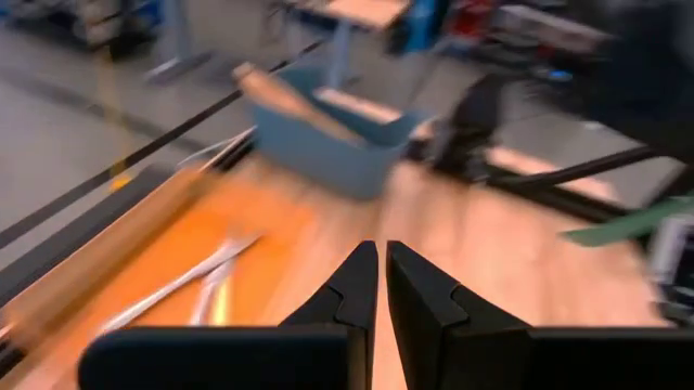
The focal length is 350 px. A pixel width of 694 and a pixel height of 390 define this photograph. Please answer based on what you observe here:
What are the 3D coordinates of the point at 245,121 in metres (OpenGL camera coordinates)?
(-0.709, 0.524, -2.385)

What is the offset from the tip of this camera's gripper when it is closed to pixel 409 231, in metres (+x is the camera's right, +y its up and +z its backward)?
(0.085, -0.033, -0.452)

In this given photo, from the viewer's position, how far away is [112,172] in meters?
1.753

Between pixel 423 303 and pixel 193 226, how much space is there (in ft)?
1.538

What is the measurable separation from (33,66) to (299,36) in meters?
1.811

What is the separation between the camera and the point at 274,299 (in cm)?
42.1

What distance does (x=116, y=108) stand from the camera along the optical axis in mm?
2173

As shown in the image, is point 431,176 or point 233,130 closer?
point 431,176

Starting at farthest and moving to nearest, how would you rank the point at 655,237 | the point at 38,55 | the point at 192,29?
the point at 192,29 > the point at 38,55 > the point at 655,237

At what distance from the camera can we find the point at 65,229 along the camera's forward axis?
42.1cm

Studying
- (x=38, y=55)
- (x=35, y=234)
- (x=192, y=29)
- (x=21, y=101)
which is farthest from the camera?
(x=192, y=29)

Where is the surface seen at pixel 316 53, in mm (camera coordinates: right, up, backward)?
(-289, 1241, -2990)

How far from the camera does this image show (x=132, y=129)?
2.048 metres

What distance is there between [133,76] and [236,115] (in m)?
0.843

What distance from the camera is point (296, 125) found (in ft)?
1.752

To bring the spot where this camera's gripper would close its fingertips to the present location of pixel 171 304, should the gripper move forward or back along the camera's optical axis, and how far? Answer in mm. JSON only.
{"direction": "forward", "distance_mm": 279}

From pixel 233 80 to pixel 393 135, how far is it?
249.0 centimetres

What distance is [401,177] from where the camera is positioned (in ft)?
2.207

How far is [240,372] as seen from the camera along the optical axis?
3.6 cm

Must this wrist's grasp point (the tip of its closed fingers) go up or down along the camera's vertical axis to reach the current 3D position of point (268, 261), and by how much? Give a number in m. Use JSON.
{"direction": "down", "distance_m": 0.063}

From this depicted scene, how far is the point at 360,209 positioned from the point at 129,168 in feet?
5.579

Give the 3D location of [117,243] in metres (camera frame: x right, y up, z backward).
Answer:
(-0.263, -0.050, -0.393)

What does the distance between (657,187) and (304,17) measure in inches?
97.58

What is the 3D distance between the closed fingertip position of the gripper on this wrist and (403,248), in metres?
0.012

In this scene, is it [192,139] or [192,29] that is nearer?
[192,139]

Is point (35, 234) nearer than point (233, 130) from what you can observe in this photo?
Yes

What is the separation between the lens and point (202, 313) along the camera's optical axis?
385 mm
